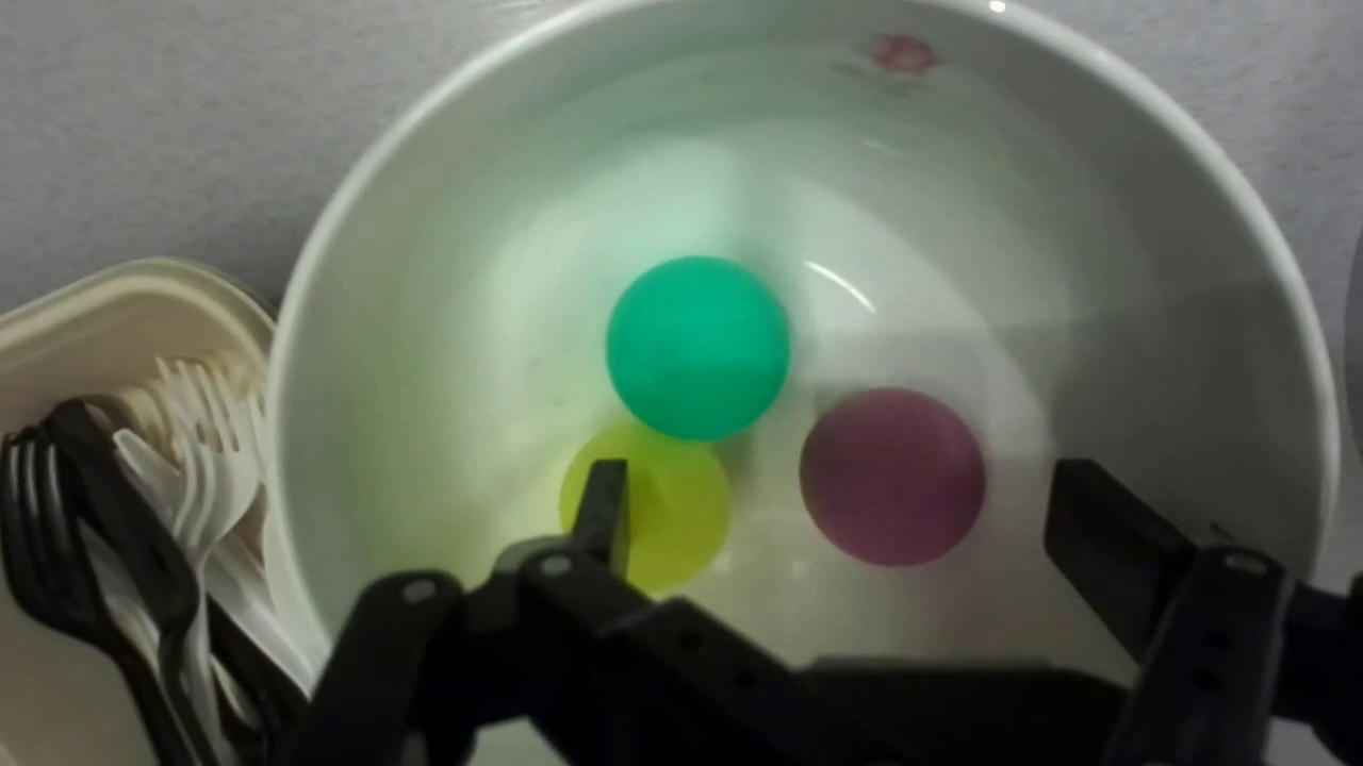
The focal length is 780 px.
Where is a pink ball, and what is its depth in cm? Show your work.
Position in the image: (893, 478)
Opposite edges: (802, 492), (985, 462)
Size in the image = sqrt((985 - 802)^2 + (492 - 462)^2) = 185 px
Real size: about 4.4 cm
Distance = focal length * real size / size in the image = 780 * 4.4 / 185 = 18.6 cm
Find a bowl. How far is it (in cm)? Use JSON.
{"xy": [1170, 256], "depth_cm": 12.3}
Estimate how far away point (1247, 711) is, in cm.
8.0
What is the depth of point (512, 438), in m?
0.196
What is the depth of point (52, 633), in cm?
23.2
